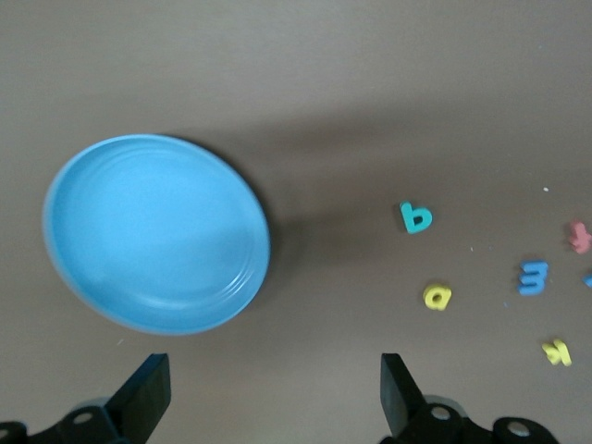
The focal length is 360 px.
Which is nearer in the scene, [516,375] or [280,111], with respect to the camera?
[280,111]

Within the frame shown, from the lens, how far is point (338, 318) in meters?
0.384

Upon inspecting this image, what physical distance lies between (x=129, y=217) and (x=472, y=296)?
35.1 centimetres

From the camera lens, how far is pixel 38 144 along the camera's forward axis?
1.010ft

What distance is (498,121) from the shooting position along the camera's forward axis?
306 millimetres

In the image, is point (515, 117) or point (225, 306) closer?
point (515, 117)

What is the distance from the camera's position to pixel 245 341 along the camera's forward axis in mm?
394

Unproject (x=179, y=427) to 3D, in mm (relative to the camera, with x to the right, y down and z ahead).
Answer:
(-149, 252, 444)

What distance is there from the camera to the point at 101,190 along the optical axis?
1.025ft

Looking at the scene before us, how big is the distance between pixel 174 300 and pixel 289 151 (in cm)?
19.0

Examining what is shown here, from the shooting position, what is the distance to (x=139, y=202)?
32.1 centimetres

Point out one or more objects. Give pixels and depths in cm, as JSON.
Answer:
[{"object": "blue plate", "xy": [156, 231], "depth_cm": 33.3}]

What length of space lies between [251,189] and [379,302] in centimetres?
17.8

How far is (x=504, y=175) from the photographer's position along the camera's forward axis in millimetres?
324

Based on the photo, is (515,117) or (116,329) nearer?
(515,117)

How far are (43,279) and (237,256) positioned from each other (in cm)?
20.2

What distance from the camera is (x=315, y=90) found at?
294 mm

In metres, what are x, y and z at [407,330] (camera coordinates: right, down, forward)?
(0.119, 0.115, 0.391)
